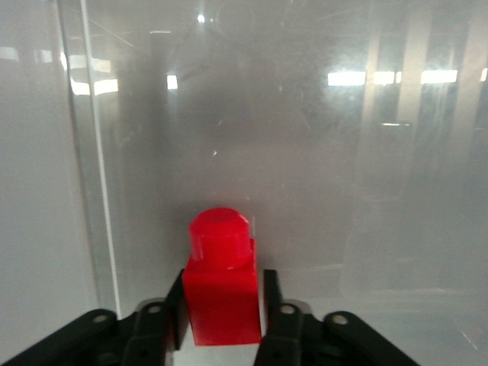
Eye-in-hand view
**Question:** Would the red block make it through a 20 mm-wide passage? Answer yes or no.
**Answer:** no

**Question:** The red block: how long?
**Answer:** 59 mm

